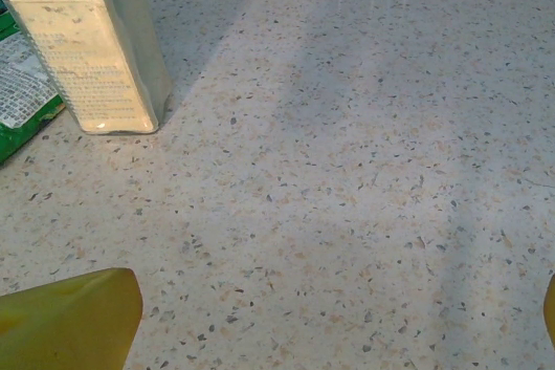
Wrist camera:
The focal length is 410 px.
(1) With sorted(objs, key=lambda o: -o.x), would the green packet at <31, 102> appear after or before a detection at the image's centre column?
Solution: after
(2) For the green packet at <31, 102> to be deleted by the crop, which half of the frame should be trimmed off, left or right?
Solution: left
